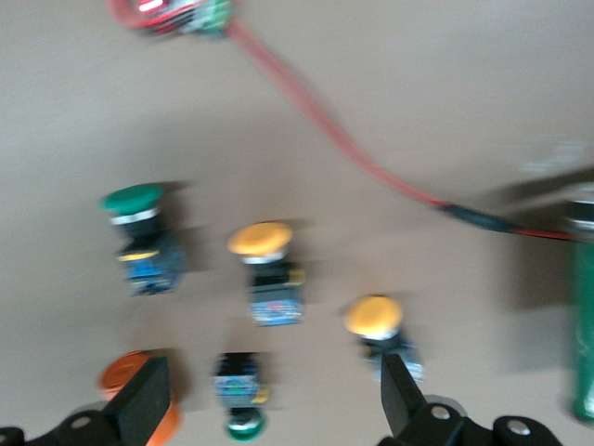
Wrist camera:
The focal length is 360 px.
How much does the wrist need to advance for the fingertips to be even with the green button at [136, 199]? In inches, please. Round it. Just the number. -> 4
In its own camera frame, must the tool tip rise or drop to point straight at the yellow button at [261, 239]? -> up
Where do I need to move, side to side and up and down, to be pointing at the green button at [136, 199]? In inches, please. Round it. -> left 4, up 3
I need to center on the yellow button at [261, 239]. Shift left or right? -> left
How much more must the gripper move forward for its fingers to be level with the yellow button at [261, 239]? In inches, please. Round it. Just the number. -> 4
